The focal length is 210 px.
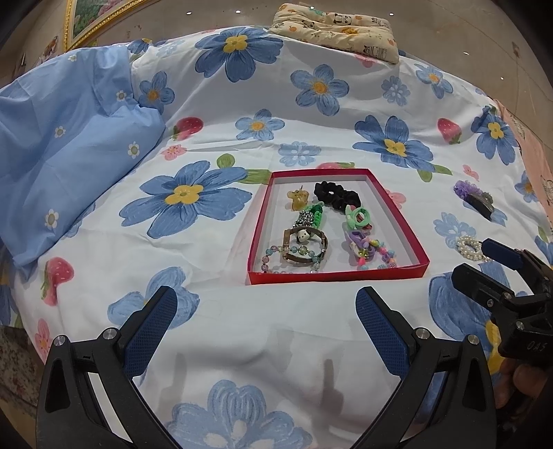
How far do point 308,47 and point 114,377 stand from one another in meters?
0.754

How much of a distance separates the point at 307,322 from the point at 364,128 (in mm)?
634

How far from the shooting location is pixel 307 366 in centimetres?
12.9

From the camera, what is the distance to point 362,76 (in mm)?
503

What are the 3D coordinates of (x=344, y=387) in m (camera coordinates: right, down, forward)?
(0.056, 0.116, 0.114)

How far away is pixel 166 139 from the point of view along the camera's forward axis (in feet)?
2.089

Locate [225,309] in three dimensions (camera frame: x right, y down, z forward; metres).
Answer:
(-0.034, 0.068, 0.167)

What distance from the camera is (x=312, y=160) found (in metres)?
0.514

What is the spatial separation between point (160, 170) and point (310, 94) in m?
0.485

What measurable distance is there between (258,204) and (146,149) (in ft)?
1.497

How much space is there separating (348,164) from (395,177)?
0.386 ft

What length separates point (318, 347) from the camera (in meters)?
0.139

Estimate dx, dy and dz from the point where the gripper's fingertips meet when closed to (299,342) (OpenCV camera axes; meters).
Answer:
(0.025, 0.051, 0.011)

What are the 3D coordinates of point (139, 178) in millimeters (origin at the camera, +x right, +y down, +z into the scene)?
(-339, -131, 485)

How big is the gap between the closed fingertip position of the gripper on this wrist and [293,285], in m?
0.079

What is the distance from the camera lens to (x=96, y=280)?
23.3 cm

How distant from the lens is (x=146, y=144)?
55.9 centimetres

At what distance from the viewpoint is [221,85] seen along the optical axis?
0.550 meters

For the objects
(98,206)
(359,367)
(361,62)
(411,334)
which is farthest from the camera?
(361,62)

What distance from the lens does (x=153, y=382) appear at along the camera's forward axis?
12.1 centimetres

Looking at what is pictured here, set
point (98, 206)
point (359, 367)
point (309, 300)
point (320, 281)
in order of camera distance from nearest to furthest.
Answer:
point (359, 367) → point (309, 300) → point (320, 281) → point (98, 206)

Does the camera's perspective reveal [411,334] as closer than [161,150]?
Yes

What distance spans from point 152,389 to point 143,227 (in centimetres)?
28.8

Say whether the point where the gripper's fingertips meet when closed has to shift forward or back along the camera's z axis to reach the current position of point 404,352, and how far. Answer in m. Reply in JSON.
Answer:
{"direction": "back", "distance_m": 0.075}

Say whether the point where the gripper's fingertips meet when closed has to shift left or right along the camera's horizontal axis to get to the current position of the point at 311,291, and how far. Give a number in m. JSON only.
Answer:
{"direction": "right", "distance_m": 0.042}

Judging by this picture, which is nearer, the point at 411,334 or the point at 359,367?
the point at 411,334

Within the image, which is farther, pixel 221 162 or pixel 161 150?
pixel 161 150
